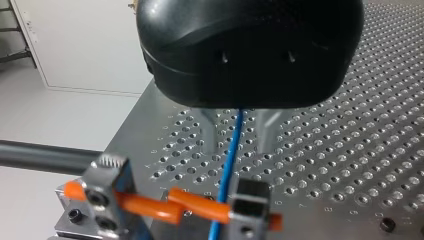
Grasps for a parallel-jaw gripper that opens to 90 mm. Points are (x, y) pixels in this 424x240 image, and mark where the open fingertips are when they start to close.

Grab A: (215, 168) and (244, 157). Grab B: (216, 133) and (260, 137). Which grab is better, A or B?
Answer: B

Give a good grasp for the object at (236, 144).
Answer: [[219, 148], [249, 154]]

